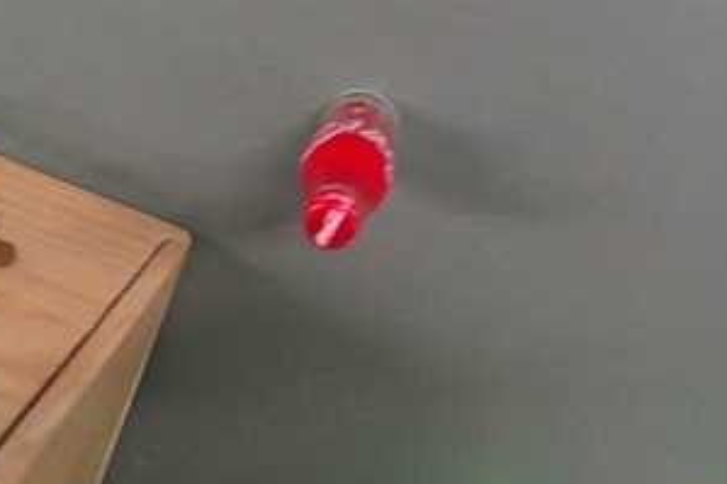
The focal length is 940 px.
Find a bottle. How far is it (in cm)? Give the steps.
Position in the image: (348, 161)
Endpoints: (306, 149), (389, 190)
Size in the image = √((389 − 306)² + (190 − 149)²) = 93 px
True size ≈ 5.2 cm
Distance = focal length × true size ÷ size in the image = 940 × 5.2 ÷ 93 = 52.6 cm
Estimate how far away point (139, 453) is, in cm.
71.7
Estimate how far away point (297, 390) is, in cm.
70.3
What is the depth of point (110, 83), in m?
0.624
